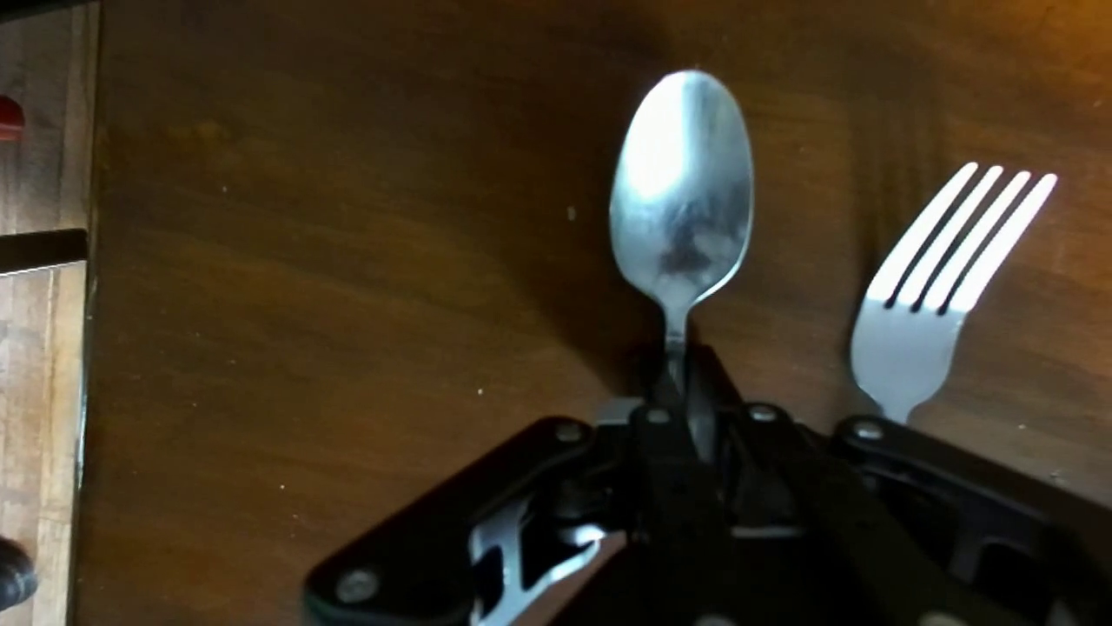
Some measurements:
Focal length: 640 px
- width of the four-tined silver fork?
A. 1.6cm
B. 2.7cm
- B
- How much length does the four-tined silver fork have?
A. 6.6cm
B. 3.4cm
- A
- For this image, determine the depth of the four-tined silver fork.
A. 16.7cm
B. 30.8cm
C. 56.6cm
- A
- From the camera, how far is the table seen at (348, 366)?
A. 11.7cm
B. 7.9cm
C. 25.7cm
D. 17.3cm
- D
